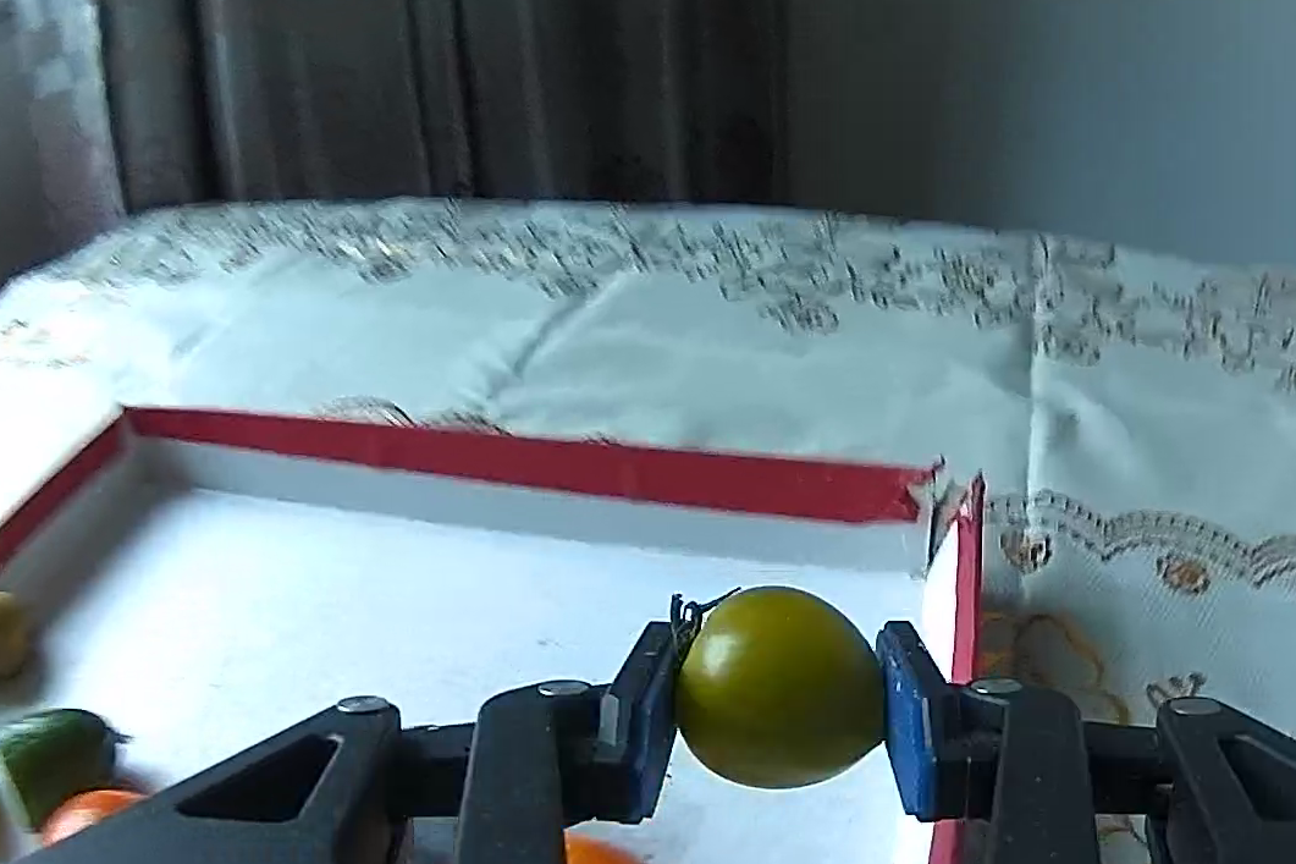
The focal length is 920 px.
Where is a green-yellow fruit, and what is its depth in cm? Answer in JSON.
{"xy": [782, 695], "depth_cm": 11.4}
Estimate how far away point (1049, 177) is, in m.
1.005
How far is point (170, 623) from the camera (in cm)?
24.2
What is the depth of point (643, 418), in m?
0.343
